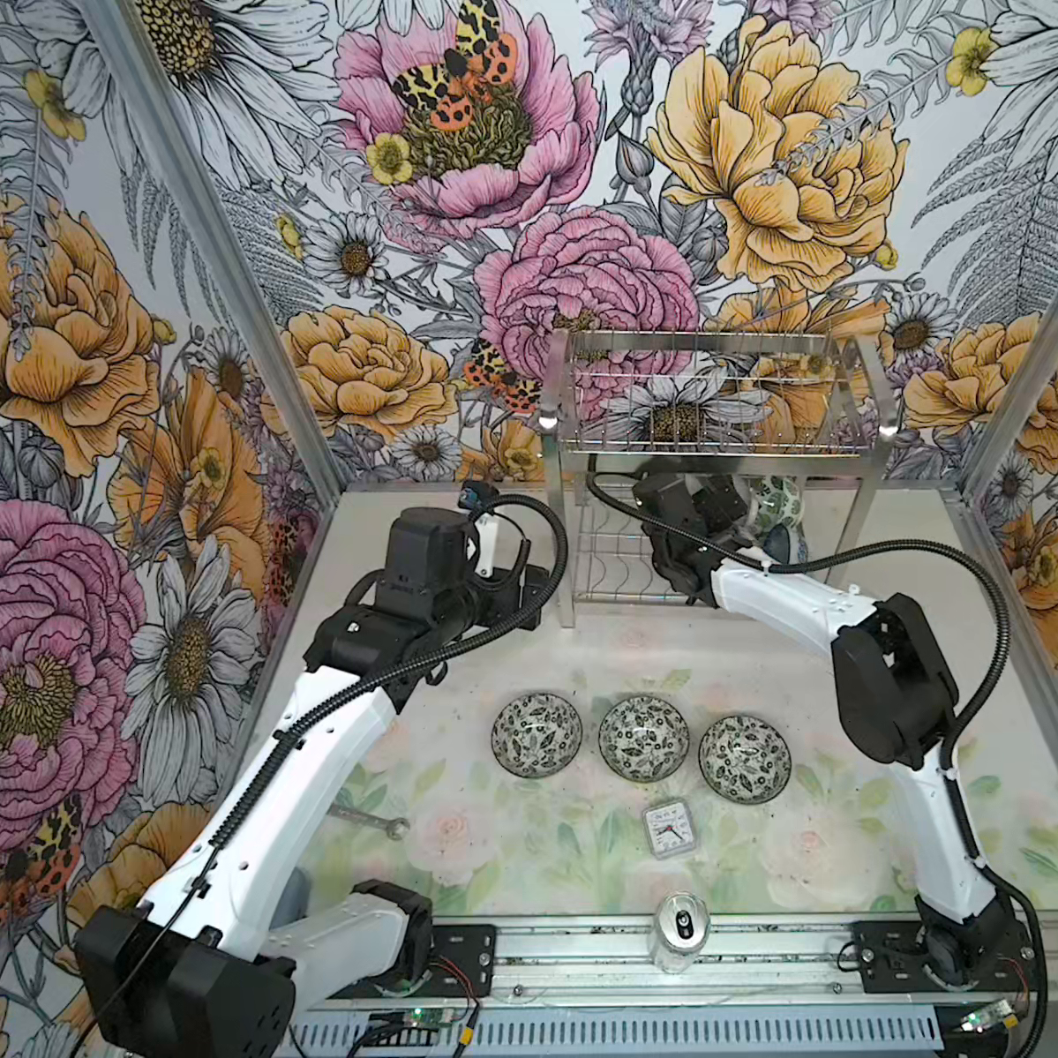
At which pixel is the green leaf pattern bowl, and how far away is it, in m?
(773, 498), 1.141 m
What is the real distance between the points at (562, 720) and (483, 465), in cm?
53.3
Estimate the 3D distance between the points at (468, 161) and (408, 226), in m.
0.124
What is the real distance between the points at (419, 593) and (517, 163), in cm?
60.7
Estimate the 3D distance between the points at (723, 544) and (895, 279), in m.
0.527
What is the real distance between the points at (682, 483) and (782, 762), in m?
0.386
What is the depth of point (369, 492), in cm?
123.7
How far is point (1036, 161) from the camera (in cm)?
85.9
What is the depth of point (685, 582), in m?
0.749
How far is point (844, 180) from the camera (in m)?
0.871
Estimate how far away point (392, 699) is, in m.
0.507
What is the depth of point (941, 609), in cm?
106.9
